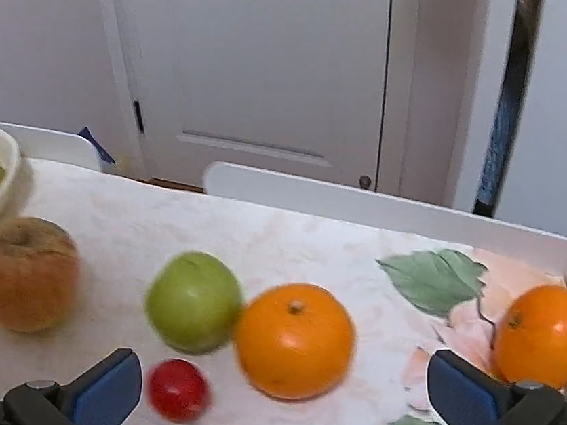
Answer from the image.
Query: Tapping the green apple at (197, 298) on its right side as the camera sees it: will that move the green apple away from the printed green leaf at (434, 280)?
Result: yes
Query: From which side should air be blown at the green apple to move it away from the photo's middle, left or right?
Result: right
Query: Suppose the robot is aiming for the orange at (294, 338) but is positioned above the printed green leaf by mistake. To fix this, should it move right or left?
Result: left
